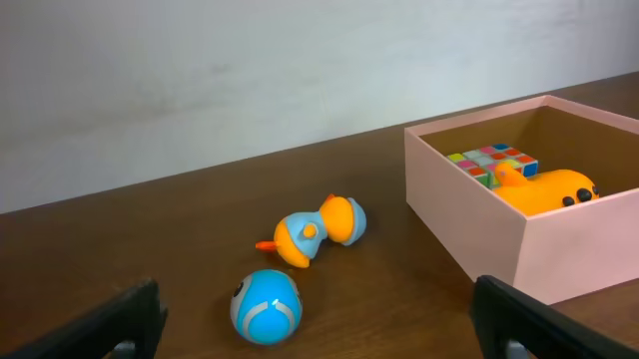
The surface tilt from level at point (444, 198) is 90°.
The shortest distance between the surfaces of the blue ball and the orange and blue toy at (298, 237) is 5 cm.
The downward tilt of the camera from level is 30°.
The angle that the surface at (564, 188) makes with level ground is 20°.
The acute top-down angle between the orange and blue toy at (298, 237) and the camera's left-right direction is 18°.
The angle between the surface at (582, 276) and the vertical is 1°.
